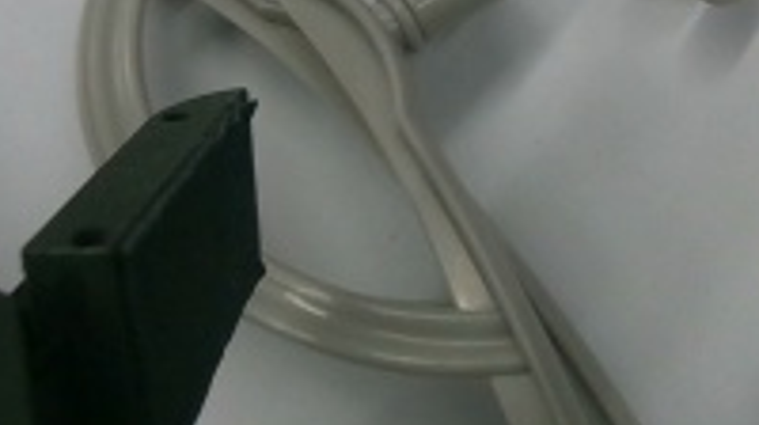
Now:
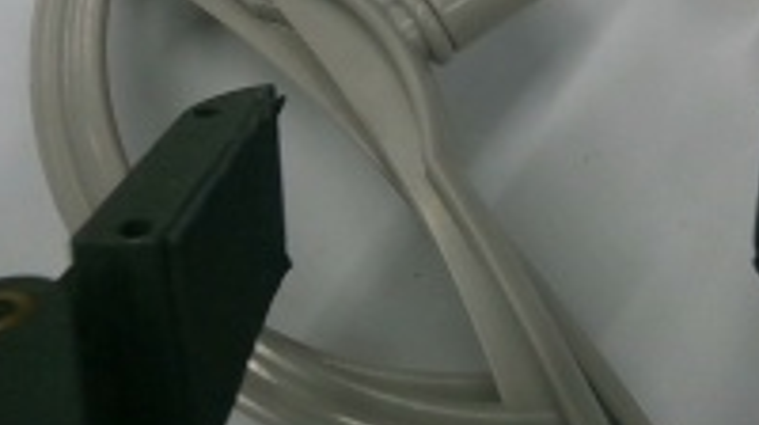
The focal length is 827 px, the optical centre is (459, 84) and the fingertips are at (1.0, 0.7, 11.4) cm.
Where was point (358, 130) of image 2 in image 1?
[349, 111]
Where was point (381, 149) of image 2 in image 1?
[368, 126]
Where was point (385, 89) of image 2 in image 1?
[369, 72]
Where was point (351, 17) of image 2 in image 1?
[342, 13]
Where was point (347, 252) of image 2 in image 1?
[336, 218]
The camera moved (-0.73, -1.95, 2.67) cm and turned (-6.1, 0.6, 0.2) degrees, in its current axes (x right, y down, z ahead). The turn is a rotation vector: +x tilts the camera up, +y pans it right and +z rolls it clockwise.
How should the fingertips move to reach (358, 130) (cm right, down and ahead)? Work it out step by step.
Same point in image 1: (349, 111)
Lens distortion: small
Corrected for the turn = (349, 111) rotated by (6.1, -0.6, -0.2) degrees = (340, 23)
Shift in y = 23 - 130 = -107 px
Pixels from centre = 23 - 84 = -61 px
Depth = (focal length × move down - pixels from centre × move ahead) / shift = (827 × (-1.95) - (-61) × 2.67) / (-107) = (-1612.65 - (-162.87)) / (-107) = -1449.78 / (-107) = 13.5 cm
Right of the camera = (x - centre x) × depth / focal length = (358 - 459) × 13.5 / 827 = -1.6 cm
Down from the camera = (y - centre y) × depth / focal length = (130 - 84) × 13.5 / 827 = 0.8 cm
From the fingertips = (right, down, depth) - fingertips = (-1.6, 0.8, 13.5) - (1.0, 0.7, 11.4) = (-2.6, 0.1, 2.1) cm
Between the fingers? no
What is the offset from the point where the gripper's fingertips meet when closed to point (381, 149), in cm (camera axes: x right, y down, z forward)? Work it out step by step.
Same point in image 1: (368, 126)
Lens distortion: small
Corrected for the turn = (368, 126) rotated by (6.1, -0.6, -0.2) degrees = (359, 38)
Shift in y = 38 - 149 = -111 px
Pixels from centre = 38 - 84 = -46 px
Depth = (focal length × move down - pixels from centre × move ahead) / shift = (827 × (-1.95) - (-46) × 2.67) / (-111) = (-1612.65 - (-122.82)) / (-111) = -1489.83 / (-111) = 13.4 cm
Right of the camera = (x - centre x) × depth / focal length = (381 - 459) × 13.4 / 827 = -1.3 cm
Down from the camera = (y - centre y) × depth / focal length = (149 - 84) × 13.4 / 827 = 1.1 cm
From the fingertips = (right, down, depth) - fingertips = (-1.3, 1.1, 13.4) - (1.0, 0.7, 11.4) = (-2.3, 0.4, 2.0) cm
Between the fingers? no
